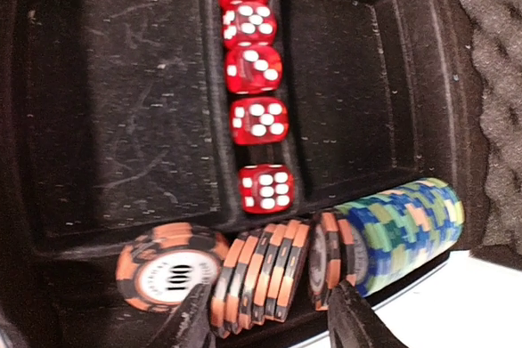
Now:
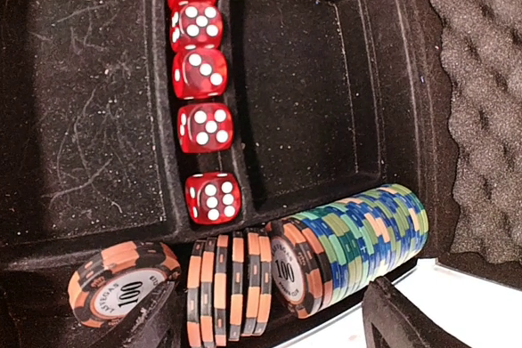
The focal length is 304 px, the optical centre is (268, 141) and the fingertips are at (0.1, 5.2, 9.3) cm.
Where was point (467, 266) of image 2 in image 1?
[498, 258]
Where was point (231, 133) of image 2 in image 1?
[286, 125]
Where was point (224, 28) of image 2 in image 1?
[277, 27]
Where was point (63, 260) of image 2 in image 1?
[115, 249]
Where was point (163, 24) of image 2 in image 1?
[219, 21]
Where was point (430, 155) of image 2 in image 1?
[464, 150]
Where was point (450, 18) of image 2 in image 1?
[480, 19]
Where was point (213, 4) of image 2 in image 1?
[265, 4]
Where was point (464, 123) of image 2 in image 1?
[495, 119]
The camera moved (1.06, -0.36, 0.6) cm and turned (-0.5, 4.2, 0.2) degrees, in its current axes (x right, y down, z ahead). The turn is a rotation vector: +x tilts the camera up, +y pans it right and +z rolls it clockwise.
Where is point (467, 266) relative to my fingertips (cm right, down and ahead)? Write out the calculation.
Same point in image 1: (498, 258)
Lens distortion: too large to triangulate
Estimated depth ≈ 12.2 cm
Right of the camera ≈ 10.1 cm
Down from the camera ≈ 6.4 cm
From the fingertips = (right, down, depth) - fingertips = (10.1, 6.4, 12.2) - (0.1, 5.2, 9.3) = (10.0, 1.2, 2.9) cm
Would the fingertips close on that exact spot? no
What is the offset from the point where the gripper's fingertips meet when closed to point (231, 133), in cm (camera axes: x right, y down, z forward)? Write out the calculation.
Same point in image 1: (286, 125)
Lens distortion: small
Corrected for the turn = (286, 125) rotated by (0.5, -4.2, -0.2) degrees = (264, 122)
Parallax in x = 264 - 231 = 33 px
Pixels from centre = 264 - 268 = -4 px
Depth = (focal length × move right - pixels from centre × move ahead) / parallax = (304 × 1.06 - (-4) × 0.6) / 33 = (322.24 - (-2.4)) / 33 = 324.64 / 33 = 9.8 cm
Right of the camera = (x - centre x) × depth / focal length = (231 - 268) × 9.8 / 304 = -1.2 cm
Down from the camera = (y - centre y) × depth / focal length = (133 - 141) × 9.8 / 304 = -0.3 cm
From the fingertips = (right, down, depth) - fingertips = (-1.2, -0.3, 9.8) - (0.1, 5.2, 9.3) = (-1.3, -5.5, 0.5) cm
Would the fingertips close on that exact spot? no
